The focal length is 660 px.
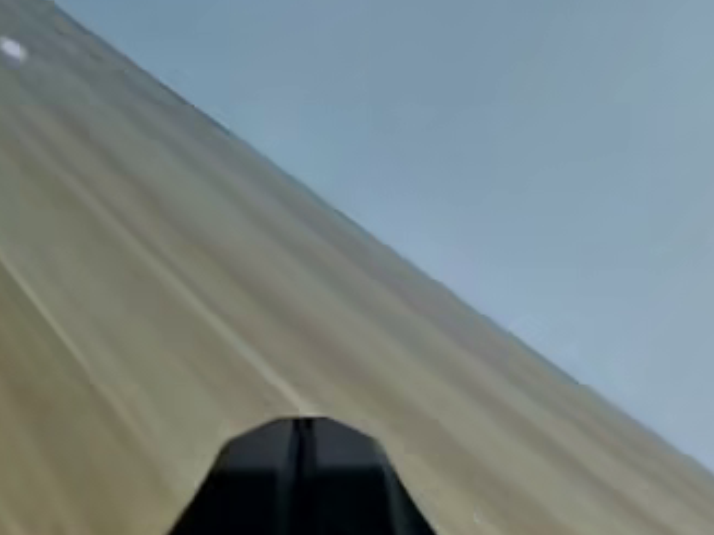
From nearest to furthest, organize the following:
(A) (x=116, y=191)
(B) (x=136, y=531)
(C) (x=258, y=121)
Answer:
(B) (x=136, y=531)
(A) (x=116, y=191)
(C) (x=258, y=121)

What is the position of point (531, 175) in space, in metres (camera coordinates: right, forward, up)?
(0.145, 0.622, 0.074)

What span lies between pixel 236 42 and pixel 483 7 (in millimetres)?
252

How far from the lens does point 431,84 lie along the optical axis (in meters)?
0.652

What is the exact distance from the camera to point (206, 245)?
52.9cm

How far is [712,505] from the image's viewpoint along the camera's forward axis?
21.57 inches

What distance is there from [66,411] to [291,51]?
0.506 m

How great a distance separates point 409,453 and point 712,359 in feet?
0.949

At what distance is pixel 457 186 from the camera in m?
0.654

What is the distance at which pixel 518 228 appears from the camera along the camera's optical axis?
632 mm

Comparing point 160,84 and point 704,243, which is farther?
point 160,84

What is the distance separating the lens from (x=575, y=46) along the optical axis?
1.966ft

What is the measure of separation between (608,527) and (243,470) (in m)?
0.436

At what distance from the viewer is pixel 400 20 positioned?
657mm

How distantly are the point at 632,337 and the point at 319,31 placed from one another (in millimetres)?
401

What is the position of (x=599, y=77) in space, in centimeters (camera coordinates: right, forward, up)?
(18.4, 59.3, 14.3)

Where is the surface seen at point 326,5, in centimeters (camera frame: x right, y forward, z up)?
(-3.4, 68.5, 24.3)

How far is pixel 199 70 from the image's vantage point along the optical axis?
75.6 centimetres

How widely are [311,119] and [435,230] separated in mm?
172

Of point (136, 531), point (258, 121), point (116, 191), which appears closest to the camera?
point (136, 531)

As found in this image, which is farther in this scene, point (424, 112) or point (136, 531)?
point (424, 112)

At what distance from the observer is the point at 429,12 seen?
25.42 inches

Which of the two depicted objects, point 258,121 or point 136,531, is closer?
point 136,531
